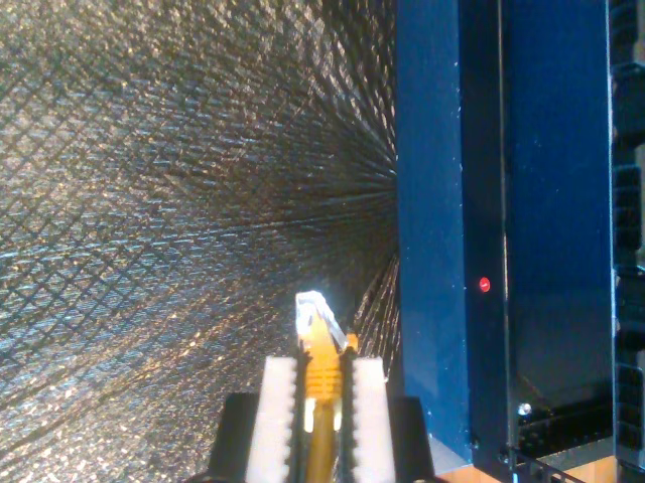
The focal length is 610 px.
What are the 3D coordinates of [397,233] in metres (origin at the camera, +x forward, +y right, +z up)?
(0.404, 0.045, 0.004)

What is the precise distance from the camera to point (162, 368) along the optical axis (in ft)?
1.08

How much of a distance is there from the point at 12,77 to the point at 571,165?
16.07 inches

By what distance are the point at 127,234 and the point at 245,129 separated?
88 millimetres

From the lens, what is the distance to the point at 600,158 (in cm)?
51.8

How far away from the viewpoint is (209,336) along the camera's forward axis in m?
0.34

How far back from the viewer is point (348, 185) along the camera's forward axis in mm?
384

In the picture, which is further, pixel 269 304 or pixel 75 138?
pixel 269 304

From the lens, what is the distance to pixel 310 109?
0.37 metres

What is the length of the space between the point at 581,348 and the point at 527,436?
10.3 cm

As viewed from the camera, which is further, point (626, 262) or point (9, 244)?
point (626, 262)

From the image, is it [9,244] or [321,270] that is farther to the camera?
[321,270]

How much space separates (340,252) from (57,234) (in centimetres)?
16.0

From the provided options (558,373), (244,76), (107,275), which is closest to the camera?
(107,275)

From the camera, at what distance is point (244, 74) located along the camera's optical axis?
1.139 ft

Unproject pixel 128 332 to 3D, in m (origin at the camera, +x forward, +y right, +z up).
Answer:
(0.322, -0.105, -0.049)

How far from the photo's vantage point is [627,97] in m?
0.33

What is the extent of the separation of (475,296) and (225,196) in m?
0.22

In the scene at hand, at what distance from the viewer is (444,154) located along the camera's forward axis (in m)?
0.46

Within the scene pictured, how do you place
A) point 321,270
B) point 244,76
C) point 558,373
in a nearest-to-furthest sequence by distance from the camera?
point 244,76 < point 321,270 < point 558,373

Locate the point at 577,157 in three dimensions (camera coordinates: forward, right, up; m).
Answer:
(0.507, 0.203, 0.067)

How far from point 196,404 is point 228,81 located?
0.587 feet

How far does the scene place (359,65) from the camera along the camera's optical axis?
38.2 cm
